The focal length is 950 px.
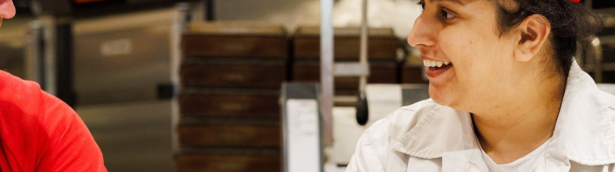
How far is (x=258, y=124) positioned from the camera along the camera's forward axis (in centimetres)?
407

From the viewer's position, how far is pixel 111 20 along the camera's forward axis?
203 inches

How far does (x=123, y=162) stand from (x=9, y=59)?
936 mm

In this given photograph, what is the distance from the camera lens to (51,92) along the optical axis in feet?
17.0

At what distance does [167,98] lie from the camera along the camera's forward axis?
493 centimetres

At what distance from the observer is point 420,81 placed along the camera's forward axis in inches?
167

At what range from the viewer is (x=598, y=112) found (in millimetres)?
1551

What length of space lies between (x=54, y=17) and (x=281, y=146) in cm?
202

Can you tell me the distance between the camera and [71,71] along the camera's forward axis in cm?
522

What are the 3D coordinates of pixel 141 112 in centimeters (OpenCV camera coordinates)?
(-89, 14, 503)

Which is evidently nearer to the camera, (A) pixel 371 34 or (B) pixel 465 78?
(B) pixel 465 78

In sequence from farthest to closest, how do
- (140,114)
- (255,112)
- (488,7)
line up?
1. (140,114)
2. (255,112)
3. (488,7)

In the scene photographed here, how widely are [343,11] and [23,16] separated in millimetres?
1870

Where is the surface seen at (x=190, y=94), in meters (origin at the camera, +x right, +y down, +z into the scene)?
(-0.50, 0.04, 4.06)

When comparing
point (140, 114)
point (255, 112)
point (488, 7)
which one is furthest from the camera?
point (140, 114)

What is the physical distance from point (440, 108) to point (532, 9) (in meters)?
0.28

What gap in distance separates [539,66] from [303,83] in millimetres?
1864

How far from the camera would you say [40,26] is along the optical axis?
206 inches

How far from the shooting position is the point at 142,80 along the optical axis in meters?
5.00

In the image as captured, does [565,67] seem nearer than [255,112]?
Yes

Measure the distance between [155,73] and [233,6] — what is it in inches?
22.1

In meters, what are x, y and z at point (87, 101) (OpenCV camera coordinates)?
(-1.22, 0.09, 5.21)
